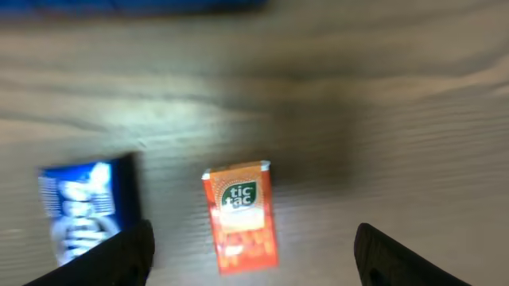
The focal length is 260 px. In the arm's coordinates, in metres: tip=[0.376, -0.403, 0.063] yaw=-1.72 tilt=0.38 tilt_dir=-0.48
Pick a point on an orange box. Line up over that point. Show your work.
Orange box: pixel (239, 216)
Where the gripper would land: (238, 191)
Gap right in the picture ≈ 0.001 m
Gap up in the picture ≈ -0.015 m
Picture right, in the arm's axes = (cos(yaw), sin(yaw)) = (cos(-1.72), sin(-1.72)) = (-0.149, -0.989)
Picture up, in the arm's axes = (-sin(yaw), cos(yaw)) = (0.989, -0.149)
Move = gap right × picture right + gap up × picture up = 0.001 × (-0.149, -0.989) + (-0.015) × (0.989, -0.149) = (-0.015, 0.001) m
Goal = tip + move = (0.376, -0.403) + (-0.015, 0.001) = (0.361, -0.402) m
Length of the move = √((-0.015)² + 0.001²) = 0.015 m
Lined up already (within 0.02 m)? 0.015 < 0.02, so yes
